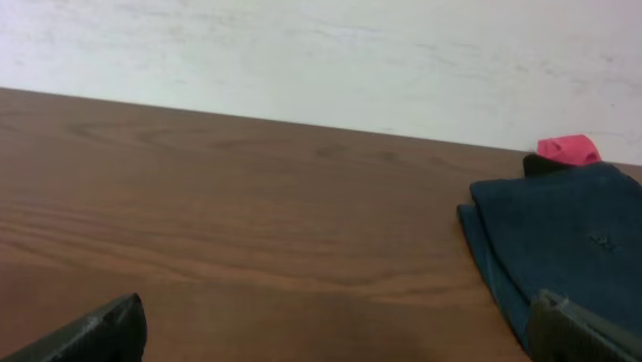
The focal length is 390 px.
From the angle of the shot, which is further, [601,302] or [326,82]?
[326,82]

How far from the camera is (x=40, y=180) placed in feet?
1.349

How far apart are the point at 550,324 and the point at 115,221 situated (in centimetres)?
37.5

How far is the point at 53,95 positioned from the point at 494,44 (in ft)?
2.136

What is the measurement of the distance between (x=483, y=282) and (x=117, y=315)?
13.23 inches

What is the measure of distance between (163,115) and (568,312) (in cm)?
58.6

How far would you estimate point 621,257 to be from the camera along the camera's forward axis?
34.6 cm

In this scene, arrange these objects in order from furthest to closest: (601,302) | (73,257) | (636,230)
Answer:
1. (636,230)
2. (73,257)
3. (601,302)

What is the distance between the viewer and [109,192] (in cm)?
40.7

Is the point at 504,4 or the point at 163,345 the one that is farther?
the point at 504,4

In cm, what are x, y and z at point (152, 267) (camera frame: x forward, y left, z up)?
(32.5, 13.9, -7.2)

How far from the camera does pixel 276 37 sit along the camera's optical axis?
538 millimetres

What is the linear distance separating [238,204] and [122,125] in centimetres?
24.2

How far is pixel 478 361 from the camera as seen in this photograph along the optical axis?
0.280 metres

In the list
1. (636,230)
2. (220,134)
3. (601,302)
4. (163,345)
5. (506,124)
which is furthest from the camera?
(506,124)

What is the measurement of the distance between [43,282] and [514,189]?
1.479ft

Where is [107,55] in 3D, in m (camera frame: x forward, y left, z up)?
(0.567, 0.308, 0.180)

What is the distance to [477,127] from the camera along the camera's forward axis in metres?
0.595

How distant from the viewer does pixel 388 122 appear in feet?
1.953

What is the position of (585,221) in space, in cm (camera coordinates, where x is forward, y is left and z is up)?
(38.9, -27.3, -4.1)

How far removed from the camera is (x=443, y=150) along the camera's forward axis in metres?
0.593

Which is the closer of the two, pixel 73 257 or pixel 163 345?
pixel 163 345

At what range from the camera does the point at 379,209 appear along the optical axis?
0.438 m
